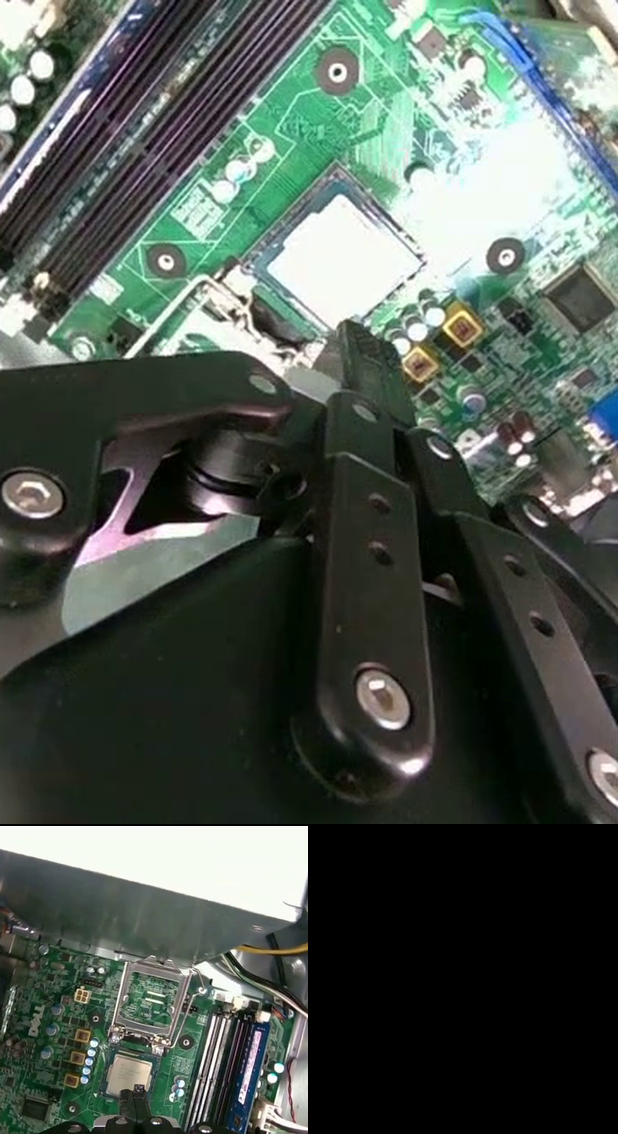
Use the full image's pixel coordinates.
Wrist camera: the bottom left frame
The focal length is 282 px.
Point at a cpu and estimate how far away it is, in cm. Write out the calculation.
Pixel: (129, 1073)
Edge pixels: (108, 1072), (150, 1083)
Size in the image = √((150 − 108)² + (1083 − 1072)²) = 43 px
Real size ≈ 3.4 cm
Depth = focal length × real size / size in the image = 282 × 3.4 / 43 = 22.3 cm
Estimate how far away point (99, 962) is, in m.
0.228
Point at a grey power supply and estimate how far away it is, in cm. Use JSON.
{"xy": [138, 859], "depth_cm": 8.8}
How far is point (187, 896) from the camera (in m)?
0.088
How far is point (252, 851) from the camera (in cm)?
8.7
